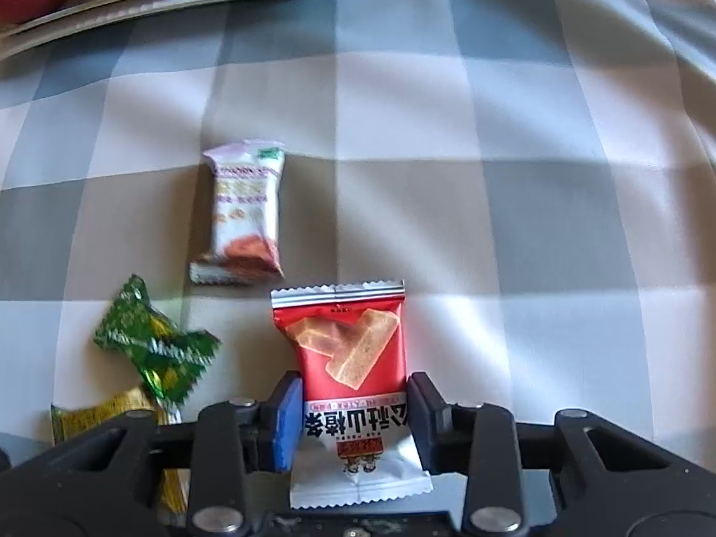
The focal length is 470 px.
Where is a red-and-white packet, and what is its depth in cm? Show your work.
Pixel: (354, 454)
Endpoints: (341, 285), (361, 502)
Span in pixels = √((361 − 341)² + (502 − 285)²) = 218 px
Physical span ≈ 6.5 cm
Distance from the camera = focal length × physical span / span in pixels = 470 × 6.5 / 218 = 14.0 cm
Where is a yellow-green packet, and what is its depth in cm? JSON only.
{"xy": [68, 422], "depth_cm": 14.8}
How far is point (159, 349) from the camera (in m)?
0.159
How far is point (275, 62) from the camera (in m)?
0.224
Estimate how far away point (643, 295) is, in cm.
17.8
